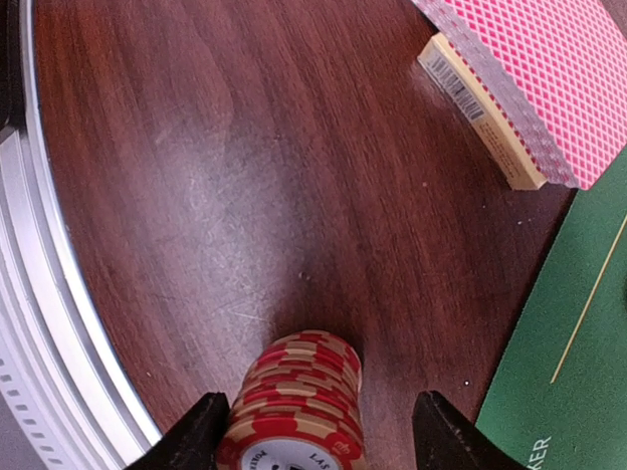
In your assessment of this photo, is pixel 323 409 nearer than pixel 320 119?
Yes

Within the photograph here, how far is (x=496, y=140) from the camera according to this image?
0.11 m

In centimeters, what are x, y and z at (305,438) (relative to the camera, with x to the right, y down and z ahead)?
(-0.2, 4.7, 6.9)

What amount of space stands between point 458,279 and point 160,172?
0.415ft

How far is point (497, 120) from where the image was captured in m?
0.10

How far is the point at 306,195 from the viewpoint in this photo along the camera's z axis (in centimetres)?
12.5

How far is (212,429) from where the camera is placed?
0.08m

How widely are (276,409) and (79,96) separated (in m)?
0.15

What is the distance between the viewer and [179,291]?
132mm

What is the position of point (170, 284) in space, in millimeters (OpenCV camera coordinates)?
(-59, 21, 132)

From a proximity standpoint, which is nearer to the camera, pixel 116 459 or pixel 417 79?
pixel 417 79

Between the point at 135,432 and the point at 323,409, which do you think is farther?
the point at 135,432

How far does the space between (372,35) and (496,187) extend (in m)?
0.08

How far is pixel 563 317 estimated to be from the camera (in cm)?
12.2

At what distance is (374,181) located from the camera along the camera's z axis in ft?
0.40

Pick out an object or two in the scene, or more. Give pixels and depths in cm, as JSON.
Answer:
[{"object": "mat", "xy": [572, 375], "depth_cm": 12.5}]

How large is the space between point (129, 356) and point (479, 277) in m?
0.16

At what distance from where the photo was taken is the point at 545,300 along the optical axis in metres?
0.12
